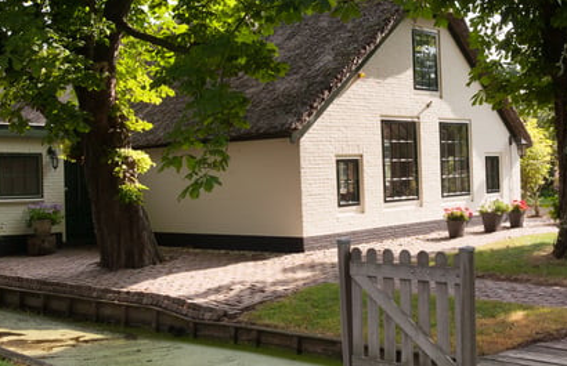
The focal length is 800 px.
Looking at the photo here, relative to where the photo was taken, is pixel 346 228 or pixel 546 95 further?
pixel 346 228

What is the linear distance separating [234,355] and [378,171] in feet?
32.5

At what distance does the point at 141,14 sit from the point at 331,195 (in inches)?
222

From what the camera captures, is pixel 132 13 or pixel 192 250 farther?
pixel 192 250

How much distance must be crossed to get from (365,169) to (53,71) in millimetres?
8117

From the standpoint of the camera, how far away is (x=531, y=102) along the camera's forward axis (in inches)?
597

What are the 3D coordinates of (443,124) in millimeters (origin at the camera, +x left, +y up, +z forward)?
(-4316, 1577, 21275)

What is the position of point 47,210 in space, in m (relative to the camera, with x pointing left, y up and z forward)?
(6.02, -0.73, 21.35)

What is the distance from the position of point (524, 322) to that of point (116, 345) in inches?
226

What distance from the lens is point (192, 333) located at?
1177 centimetres

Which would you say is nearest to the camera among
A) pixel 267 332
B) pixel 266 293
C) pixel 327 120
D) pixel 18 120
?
pixel 267 332

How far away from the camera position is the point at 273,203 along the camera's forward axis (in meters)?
18.4

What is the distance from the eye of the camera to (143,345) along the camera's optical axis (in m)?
11.4

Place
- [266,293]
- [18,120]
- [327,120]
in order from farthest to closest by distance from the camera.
[327,120]
[18,120]
[266,293]

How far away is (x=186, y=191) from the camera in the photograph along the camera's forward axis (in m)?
12.3

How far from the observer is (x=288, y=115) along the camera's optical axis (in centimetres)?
1761

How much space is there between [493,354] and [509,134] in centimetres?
1630

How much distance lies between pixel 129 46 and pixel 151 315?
674 centimetres

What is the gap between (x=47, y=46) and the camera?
44.1 ft

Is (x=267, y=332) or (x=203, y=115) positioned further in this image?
(x=203, y=115)

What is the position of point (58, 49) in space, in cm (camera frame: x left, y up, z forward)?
(359, 216, 1346)

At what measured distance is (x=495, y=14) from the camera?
12440mm

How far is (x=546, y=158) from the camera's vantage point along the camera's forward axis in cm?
2655
